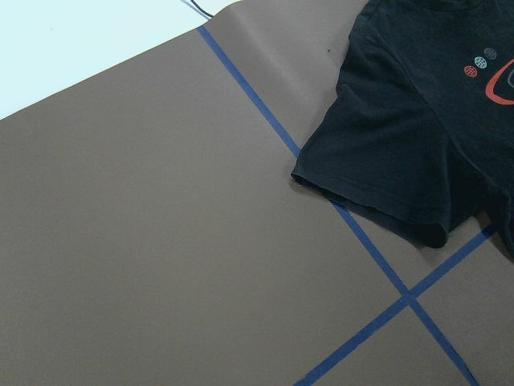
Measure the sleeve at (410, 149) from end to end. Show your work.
Real size ~ 18.9 cm
Edges: (330, 108), (482, 186)
Size in the image = sqrt((482 - 330)**2 + (186 - 108)**2) = 171 px
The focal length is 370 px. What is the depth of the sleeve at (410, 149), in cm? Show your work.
Distance from the camera = focal length * real size / size in the image = 370 * 18.9 / 171 = 40.9 cm
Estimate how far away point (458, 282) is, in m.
0.388
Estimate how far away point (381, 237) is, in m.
0.398
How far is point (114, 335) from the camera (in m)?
0.348
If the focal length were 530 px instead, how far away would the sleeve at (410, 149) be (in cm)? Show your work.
Distance from the camera = focal length * real size / size in the image = 530 * 18.9 / 171 = 58.6 cm
